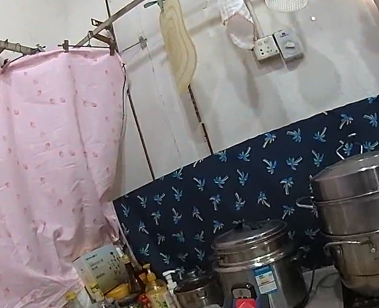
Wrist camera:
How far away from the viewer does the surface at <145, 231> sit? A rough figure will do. 1.3 m
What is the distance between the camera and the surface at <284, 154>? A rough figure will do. 1.0 m
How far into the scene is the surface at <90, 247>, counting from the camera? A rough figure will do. 1.2 m
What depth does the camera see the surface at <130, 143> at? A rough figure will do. 1.4 m
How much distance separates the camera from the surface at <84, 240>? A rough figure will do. 1.1 m
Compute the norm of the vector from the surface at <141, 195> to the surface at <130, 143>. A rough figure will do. 0.3 m
